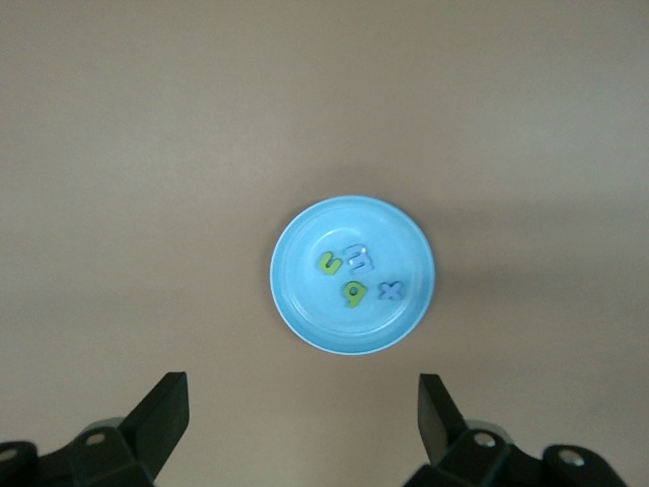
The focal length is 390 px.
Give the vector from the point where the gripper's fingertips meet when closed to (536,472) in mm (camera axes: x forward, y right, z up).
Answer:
(-66, 63, 6)

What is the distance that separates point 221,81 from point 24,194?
0.967ft

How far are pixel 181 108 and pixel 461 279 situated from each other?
0.411 meters

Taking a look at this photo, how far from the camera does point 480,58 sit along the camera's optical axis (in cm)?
45.9

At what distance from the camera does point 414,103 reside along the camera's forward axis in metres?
0.470

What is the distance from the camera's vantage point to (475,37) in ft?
1.495

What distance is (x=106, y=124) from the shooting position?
0.484 meters

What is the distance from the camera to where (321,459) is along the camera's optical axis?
0.551m

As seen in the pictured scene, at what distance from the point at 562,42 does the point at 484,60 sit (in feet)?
0.299

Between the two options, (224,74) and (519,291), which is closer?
(224,74)

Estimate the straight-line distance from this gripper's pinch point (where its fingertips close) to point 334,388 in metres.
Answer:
0.390

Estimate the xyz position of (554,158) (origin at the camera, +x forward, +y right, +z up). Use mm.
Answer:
(475, 276, 108)

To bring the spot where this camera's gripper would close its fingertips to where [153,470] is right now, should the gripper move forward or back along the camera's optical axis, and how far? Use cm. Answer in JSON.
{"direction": "back", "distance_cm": 4.5}

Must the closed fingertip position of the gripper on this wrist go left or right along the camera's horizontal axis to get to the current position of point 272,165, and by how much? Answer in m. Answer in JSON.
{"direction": "left", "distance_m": 0.058}

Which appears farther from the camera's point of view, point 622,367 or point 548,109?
point 622,367

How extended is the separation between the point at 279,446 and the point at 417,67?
1.741 feet

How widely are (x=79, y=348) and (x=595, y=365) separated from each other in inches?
27.41

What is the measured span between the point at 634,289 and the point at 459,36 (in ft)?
1.265

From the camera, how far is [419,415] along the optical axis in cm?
14.6

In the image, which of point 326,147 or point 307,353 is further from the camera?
point 307,353

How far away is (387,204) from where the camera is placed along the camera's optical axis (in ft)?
1.514

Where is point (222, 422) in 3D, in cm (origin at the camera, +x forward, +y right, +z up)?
(54.7, -14.7, -24.4)

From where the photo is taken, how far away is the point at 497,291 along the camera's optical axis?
504 millimetres

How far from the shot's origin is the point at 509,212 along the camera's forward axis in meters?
0.487

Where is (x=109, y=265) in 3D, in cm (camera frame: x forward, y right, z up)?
(51.4, -28.8, -2.3)
